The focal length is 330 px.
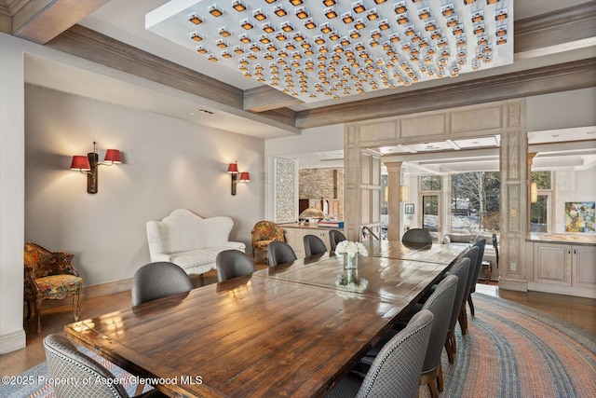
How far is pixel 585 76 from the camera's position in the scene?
409cm

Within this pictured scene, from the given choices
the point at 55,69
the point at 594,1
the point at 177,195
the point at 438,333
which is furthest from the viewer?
the point at 177,195

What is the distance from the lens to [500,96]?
182 inches

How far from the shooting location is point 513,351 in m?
2.79

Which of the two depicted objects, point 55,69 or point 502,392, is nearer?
point 502,392

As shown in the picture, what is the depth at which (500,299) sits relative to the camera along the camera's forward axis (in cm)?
422

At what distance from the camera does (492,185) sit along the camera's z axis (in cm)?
1074

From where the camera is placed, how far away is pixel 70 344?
45.3 inches

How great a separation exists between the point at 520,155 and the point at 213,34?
14.1ft

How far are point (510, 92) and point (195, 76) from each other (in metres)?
4.27

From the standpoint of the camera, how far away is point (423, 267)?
2.98m

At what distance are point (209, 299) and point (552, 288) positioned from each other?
480cm

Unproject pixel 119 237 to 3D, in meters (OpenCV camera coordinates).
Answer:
(-2.49, 0.53, 4.66)

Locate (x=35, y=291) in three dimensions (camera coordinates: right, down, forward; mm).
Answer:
(-2494, 877, 3174)

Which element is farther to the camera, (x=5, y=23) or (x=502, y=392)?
(x=5, y=23)

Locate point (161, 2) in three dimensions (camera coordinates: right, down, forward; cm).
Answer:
(-115, -166, 282)

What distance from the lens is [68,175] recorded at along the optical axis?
414cm

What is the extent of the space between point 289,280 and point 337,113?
4.14 m

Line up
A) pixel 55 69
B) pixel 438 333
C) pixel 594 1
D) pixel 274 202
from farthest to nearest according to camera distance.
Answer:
pixel 274 202 > pixel 55 69 > pixel 594 1 > pixel 438 333

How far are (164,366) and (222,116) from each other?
14.9 ft

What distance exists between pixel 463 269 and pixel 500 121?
3486mm

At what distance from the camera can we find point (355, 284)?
235 cm

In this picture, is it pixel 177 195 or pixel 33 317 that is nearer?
pixel 33 317
